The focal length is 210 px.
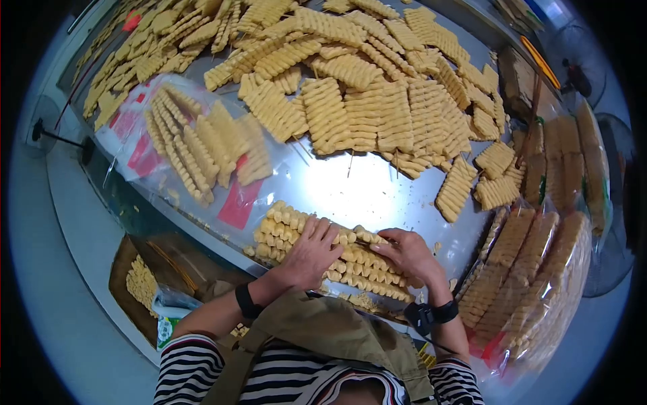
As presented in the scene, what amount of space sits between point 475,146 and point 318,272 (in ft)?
1.786

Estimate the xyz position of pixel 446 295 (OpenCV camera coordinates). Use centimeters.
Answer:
(20.1, 15.2, 27.2)

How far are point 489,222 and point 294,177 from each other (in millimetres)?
557

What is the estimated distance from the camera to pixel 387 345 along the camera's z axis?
20.6 centimetres

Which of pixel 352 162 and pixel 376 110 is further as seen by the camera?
pixel 352 162

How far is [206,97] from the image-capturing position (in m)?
0.418

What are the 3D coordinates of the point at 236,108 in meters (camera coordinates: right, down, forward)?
(-0.208, -0.222, 0.421)

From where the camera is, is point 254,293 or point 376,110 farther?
point 376,110

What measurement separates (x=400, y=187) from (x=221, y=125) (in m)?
0.423

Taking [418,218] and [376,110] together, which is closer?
[376,110]

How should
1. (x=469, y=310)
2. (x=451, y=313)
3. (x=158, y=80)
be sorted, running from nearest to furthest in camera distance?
1. (x=451, y=313)
2. (x=469, y=310)
3. (x=158, y=80)

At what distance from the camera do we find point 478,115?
0.421 m

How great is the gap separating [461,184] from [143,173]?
826 mm

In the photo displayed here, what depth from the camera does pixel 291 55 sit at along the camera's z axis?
1.240 feet

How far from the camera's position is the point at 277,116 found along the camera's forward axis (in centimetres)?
39.9

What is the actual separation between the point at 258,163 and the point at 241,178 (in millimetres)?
48

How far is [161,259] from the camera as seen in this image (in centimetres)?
76.3

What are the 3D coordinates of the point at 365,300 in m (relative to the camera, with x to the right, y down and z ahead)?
(0.090, 0.216, 0.419)

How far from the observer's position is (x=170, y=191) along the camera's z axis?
0.398 meters

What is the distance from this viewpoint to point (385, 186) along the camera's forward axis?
447 millimetres

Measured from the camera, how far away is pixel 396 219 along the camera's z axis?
1.456 feet

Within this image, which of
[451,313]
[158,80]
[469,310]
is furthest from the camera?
[158,80]

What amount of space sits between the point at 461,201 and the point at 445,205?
59 millimetres
